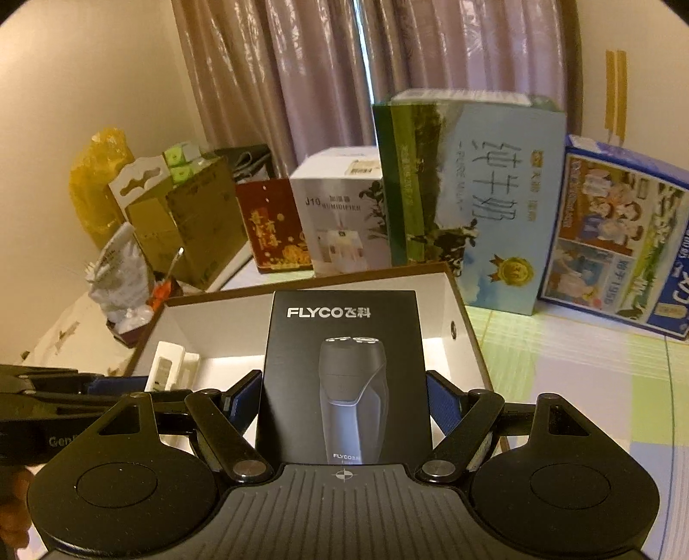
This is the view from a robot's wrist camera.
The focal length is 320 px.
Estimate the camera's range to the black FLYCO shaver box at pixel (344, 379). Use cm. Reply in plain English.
The estimated depth of the black FLYCO shaver box at pixel (344, 379) from the camera is 12.8 cm.
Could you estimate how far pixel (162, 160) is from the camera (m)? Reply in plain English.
From the viewpoint of this photo, pixel (162, 160) is 1.214 m away.
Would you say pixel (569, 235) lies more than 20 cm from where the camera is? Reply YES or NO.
YES
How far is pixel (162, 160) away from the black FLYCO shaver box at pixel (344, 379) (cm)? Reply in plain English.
Going straight from pixel (162, 160) to the black FLYCO shaver box at pixel (344, 379) covers 152.1 cm.
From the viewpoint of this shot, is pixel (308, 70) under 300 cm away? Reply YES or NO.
YES
